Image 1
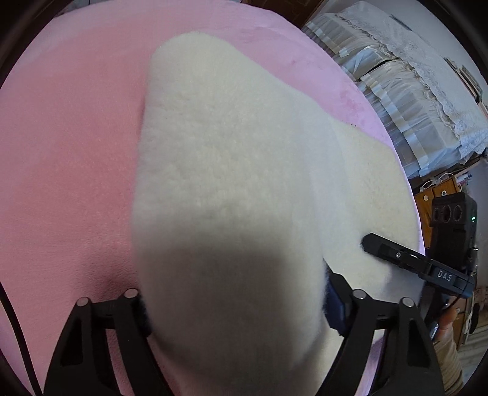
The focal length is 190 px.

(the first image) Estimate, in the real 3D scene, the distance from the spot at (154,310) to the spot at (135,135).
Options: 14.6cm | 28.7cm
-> 14.6cm
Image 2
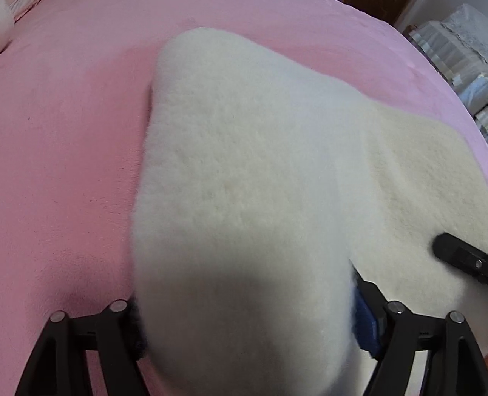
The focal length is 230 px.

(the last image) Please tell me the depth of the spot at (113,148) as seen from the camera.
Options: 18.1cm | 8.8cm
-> 18.1cm
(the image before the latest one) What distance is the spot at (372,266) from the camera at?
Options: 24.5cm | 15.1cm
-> 15.1cm
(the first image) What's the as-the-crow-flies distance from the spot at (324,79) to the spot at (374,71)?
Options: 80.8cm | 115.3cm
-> 80.8cm
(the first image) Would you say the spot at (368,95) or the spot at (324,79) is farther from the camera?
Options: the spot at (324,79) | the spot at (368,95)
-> the spot at (368,95)
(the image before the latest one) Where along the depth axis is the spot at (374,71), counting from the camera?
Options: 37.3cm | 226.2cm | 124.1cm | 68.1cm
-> 68.1cm
